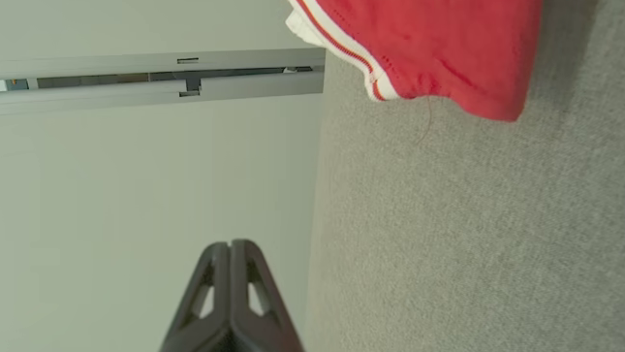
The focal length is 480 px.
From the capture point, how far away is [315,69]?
858 mm

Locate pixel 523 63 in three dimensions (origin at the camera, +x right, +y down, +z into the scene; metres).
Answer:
(0.068, -0.036, 0.176)

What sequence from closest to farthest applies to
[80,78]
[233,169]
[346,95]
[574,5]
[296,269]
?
[574,5]
[346,95]
[80,78]
[233,169]
[296,269]

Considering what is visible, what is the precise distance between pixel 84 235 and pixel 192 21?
45.7 centimetres

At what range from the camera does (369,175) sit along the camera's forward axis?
0.344m

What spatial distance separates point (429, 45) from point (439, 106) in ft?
0.232

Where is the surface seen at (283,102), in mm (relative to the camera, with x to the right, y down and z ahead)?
(-54, -129, 863)

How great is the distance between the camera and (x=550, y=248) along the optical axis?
0.644ft

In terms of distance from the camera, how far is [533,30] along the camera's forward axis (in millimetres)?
173

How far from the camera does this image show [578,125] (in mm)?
183

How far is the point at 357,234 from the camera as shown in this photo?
14.59 inches

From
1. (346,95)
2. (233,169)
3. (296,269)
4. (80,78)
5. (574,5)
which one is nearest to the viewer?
(574,5)

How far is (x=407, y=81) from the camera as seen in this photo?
205mm

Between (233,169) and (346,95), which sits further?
(233,169)

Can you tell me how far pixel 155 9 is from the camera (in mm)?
739

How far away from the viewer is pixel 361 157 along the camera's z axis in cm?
35.8

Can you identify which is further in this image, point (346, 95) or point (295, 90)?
point (295, 90)

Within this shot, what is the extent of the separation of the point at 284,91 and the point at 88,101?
0.339 meters

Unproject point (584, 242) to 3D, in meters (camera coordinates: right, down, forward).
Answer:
(0.092, 0.024, 0.183)

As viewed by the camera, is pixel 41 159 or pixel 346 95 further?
pixel 41 159

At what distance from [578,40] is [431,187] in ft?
0.340

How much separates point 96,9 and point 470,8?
692mm

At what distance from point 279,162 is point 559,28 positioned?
29.02 inches
